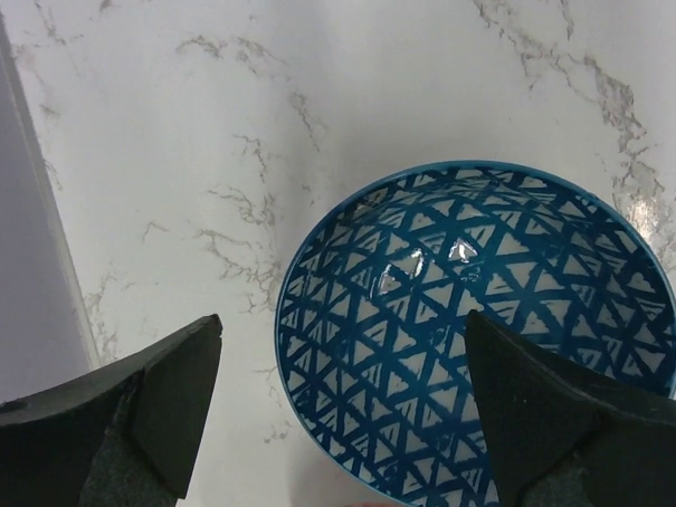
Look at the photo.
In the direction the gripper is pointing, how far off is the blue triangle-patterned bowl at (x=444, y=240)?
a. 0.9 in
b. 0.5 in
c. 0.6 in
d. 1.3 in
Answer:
d
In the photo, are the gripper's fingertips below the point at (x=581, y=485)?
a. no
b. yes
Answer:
a
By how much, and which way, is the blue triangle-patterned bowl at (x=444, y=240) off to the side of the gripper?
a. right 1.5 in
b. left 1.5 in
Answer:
a
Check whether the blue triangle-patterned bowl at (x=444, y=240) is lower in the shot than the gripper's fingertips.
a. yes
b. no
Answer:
b
